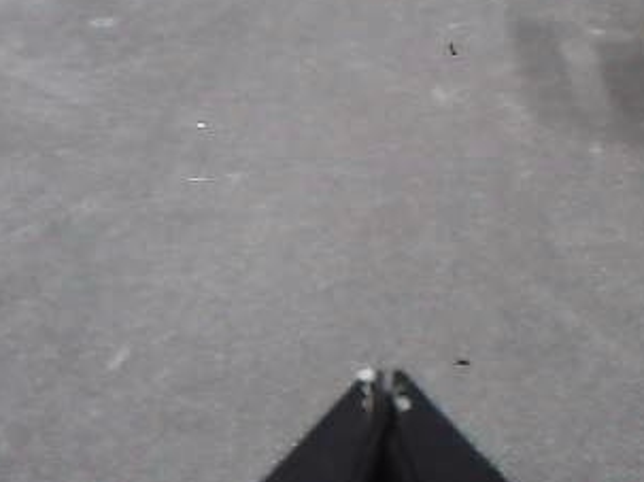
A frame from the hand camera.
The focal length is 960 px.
> Is the spot at (462, 47) further away from the camera than the spot at (151, 359)?
yes
> Find the depth of the spot at (483, 124). Use a full sentence.
The spot at (483, 124) has a depth from the camera of 440 mm.
> What's the distance to the spot at (258, 58) from the camera position? Use a full sentence.
The spot at (258, 58) has a depth from the camera of 527 mm.
> depth of the spot at (390, 181)
Use a full sentence.
The scene depth at the spot at (390, 181) is 407 mm.
> The spot at (43, 266) nearer to the lens than the spot at (339, 94)?
yes
